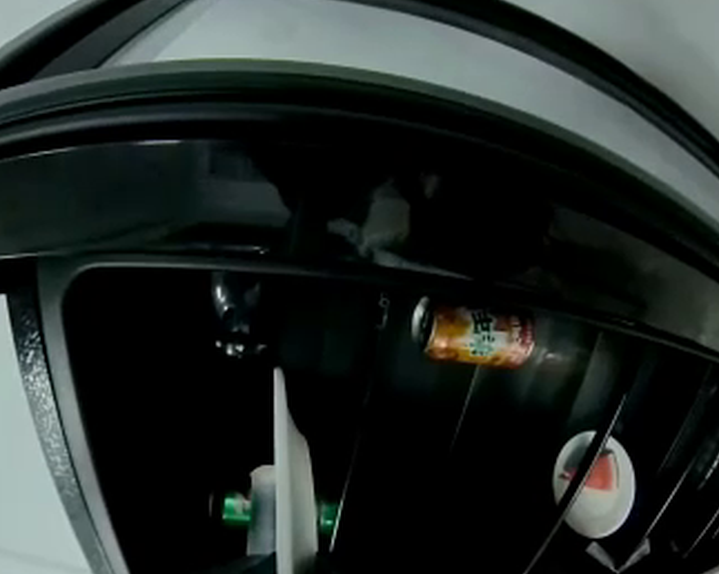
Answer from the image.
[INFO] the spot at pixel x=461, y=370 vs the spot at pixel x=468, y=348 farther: spot at pixel x=461, y=370
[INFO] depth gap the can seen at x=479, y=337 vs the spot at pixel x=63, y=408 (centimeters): 20
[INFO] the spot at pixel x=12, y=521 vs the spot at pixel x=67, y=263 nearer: spot at pixel x=67, y=263
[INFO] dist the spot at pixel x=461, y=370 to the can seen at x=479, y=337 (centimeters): 13
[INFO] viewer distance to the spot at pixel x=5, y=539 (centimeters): 34
